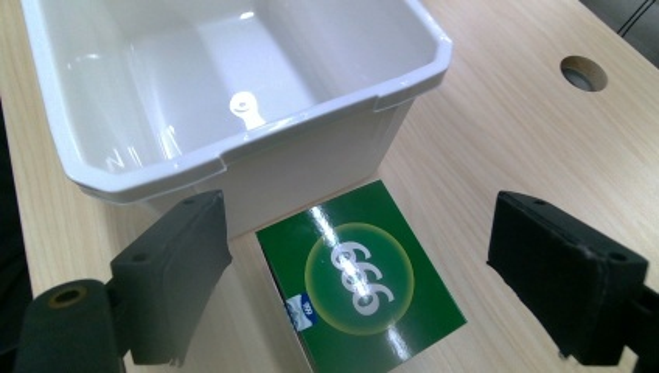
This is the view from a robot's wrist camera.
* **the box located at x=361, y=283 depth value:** 0.16 metres
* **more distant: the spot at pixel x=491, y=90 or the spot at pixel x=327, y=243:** The spot at pixel x=491, y=90
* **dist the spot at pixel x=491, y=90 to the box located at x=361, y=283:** 0.26 metres
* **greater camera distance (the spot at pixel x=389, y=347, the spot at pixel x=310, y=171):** The spot at pixel x=310, y=171
